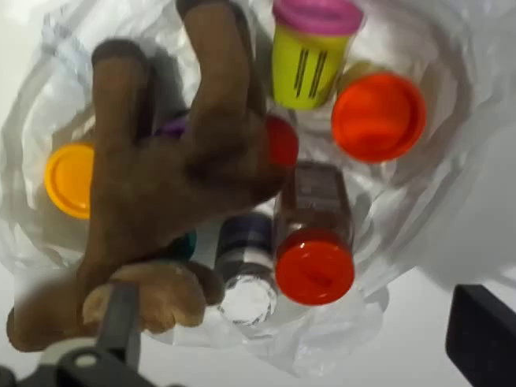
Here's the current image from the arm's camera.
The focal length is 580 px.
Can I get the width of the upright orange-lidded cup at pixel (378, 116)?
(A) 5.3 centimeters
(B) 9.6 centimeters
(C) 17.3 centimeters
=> A
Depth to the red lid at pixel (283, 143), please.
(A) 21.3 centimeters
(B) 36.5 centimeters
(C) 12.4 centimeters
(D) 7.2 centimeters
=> B
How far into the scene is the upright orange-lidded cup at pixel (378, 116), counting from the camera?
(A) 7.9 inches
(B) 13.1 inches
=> B
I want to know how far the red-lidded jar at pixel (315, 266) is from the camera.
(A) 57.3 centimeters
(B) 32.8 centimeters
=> B
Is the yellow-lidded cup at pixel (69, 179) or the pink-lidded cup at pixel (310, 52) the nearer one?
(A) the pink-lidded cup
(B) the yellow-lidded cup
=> A
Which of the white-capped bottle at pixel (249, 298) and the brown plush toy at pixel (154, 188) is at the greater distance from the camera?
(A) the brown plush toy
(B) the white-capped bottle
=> B
